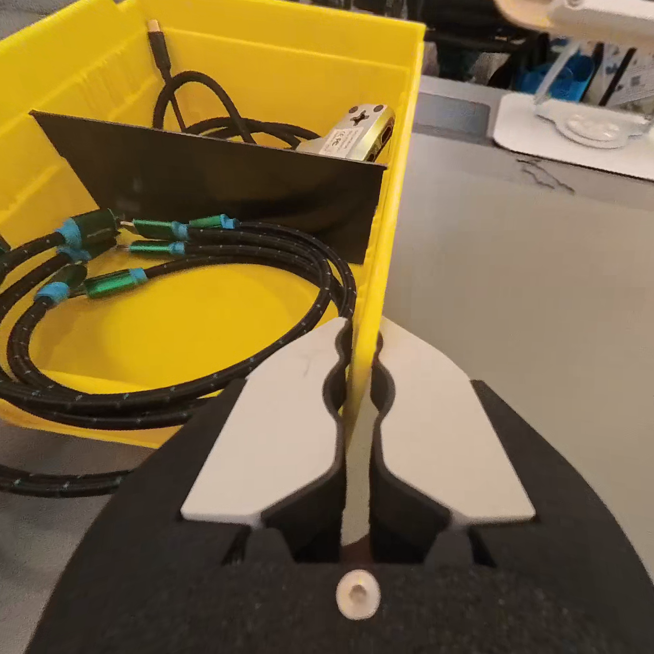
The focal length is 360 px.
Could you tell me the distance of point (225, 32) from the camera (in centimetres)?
28.8

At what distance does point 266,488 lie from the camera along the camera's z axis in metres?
0.067

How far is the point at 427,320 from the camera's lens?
255mm

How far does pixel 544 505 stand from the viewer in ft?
0.194

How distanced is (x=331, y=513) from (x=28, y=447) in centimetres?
20.9

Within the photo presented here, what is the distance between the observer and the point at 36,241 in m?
0.203

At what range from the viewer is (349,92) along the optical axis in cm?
29.2

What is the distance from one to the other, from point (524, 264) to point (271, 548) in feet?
1.004

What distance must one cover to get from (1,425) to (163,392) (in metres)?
0.150

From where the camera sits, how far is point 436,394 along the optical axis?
87 millimetres

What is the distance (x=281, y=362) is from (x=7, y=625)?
17.7 centimetres

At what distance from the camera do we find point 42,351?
21.3 cm

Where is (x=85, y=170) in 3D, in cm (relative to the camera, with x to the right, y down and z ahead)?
(-14.3, -9.4, 24.1)

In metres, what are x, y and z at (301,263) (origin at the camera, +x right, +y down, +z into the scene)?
(-0.013, -0.038, 0.225)

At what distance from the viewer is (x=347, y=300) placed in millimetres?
181

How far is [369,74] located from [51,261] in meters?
0.248

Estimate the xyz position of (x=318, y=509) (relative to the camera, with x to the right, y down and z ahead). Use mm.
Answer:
(-1, 36, 68)
